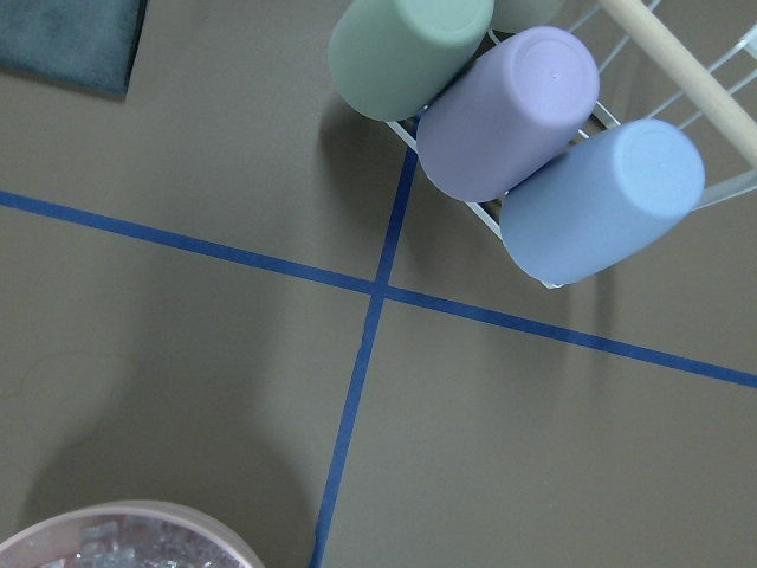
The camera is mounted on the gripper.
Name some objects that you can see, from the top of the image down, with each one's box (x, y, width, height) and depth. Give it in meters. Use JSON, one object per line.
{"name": "dark teal cloth", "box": [0, 0, 147, 95], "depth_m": 0.390}
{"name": "green plastic cup", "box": [328, 0, 165, 121], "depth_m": 0.292}
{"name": "white dish rack", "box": [387, 0, 370, 238], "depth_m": 0.269}
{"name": "purple plastic cup", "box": [418, 26, 182, 176], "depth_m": 0.267}
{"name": "blue plastic cup", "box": [500, 120, 205, 165], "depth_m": 0.278}

